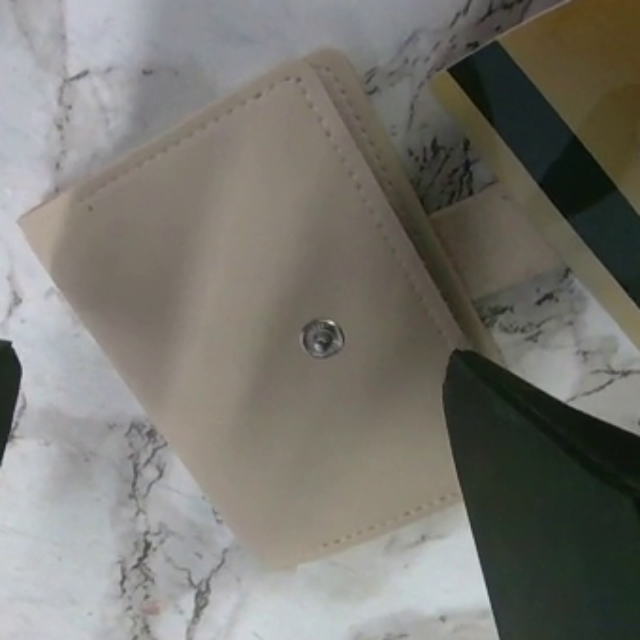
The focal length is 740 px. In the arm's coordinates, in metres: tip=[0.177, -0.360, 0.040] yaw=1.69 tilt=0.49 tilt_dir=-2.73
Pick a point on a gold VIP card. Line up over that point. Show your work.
Gold VIP card: pixel (560, 102)
Where the gripper would land: (233, 333)
Offset right in the picture ≈ 0.060 m
Offset up in the picture ≈ 0.051 m
Picture right, in the arm's axes = (cos(yaw), sin(yaw)) = (cos(1.69), sin(1.69)) = (-0.119, 0.993)
Picture up, in the arm's axes = (-sin(yaw), cos(yaw)) = (-0.993, -0.119)
Move = offset right × picture right + offset up × picture up = 0.060 × (-0.119, 0.993) + 0.051 × (-0.993, -0.119) = (-0.058, 0.054) m
New position = tip + move = (0.177, -0.360) + (-0.058, 0.054) = (0.119, -0.306) m
Distance to move = √((-0.058)² + 0.054²) = 0.079 m
Lined up before moving (within 0.02 m)? 0.079 ≥ 0.02, so no
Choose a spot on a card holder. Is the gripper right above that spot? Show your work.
Card holder: pixel (255, 266)
Where the gripper would land: (233, 333)
Offset right in the picture ≈ 0.005 m
Offset up in the picture ≈ 0.017 m
Picture right, in the arm's axes = (cos(yaw), sin(yaw)) = (cos(1.69), sin(1.69)) = (-0.119, 0.993)
Picture up, in the arm's axes = (-sin(yaw), cos(yaw)) = (-0.993, -0.119)
Move = offset right × picture right + offset up × picture up = 0.005 × (-0.119, 0.993) + 0.017 × (-0.993, -0.119) = (-0.017, 0.003) m
New position = tip + move = (0.177, -0.360) + (-0.017, 0.003) = (0.160, -0.357) m
Distance to move = √((-0.017)² + 0.003²) = 0.017 m
Lined up (within 0.02 m)? 0.017 < 0.02, so yes
